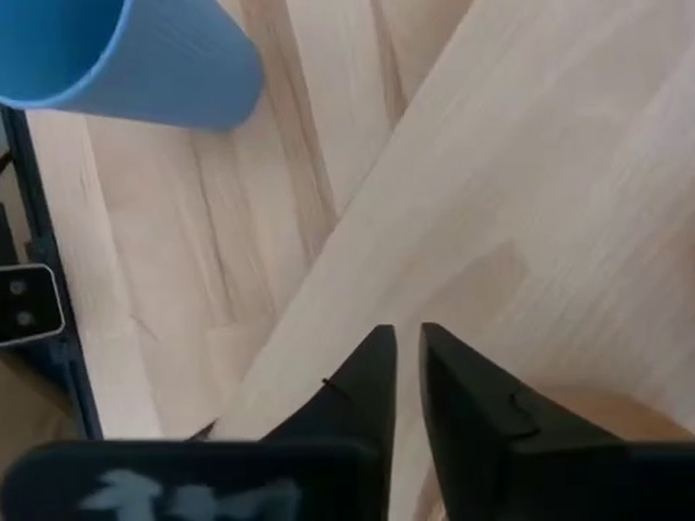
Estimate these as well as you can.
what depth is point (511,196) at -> ~16.7 centimetres
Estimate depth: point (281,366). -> ~20.1 centimetres
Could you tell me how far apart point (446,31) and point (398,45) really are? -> ~2.3 centimetres
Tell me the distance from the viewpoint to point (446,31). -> ~21.2 centimetres
